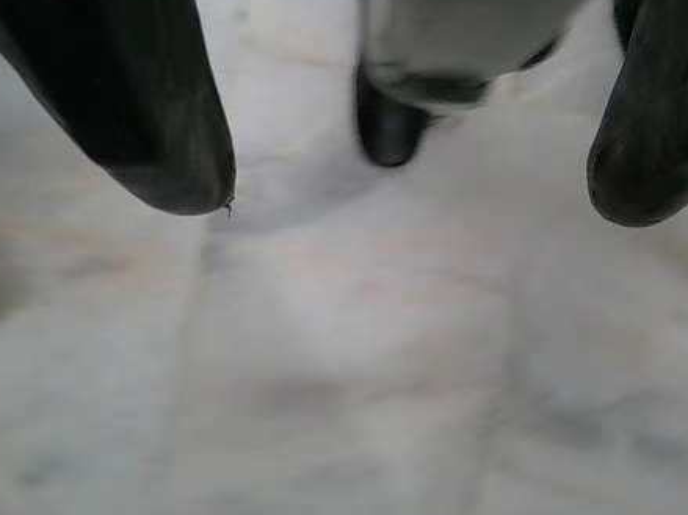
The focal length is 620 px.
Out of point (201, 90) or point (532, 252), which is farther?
point (532, 252)

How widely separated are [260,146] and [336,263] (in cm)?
13.4

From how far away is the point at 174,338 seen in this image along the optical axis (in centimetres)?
64.6

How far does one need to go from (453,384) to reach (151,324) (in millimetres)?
310

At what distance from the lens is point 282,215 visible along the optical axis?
620 mm

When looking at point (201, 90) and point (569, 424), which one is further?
point (569, 424)

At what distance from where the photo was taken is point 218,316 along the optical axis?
0.641 metres

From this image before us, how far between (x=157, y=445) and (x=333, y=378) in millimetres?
199

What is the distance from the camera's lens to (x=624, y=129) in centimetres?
8.9

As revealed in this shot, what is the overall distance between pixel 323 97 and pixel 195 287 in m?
0.225

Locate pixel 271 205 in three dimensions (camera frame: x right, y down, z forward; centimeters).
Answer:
(-6.9, -5.0, 62.0)

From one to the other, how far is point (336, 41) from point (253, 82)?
8.7 centimetres

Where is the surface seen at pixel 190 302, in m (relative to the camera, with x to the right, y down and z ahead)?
(-0.152, 0.045, 0.640)

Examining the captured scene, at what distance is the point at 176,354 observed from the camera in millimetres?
648

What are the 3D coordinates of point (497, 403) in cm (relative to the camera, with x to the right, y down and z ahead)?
(15.8, 15.0, 63.2)

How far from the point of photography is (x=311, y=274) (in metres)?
0.626

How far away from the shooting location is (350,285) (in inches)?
24.61

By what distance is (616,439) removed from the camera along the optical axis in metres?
0.644

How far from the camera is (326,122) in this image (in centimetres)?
60.5
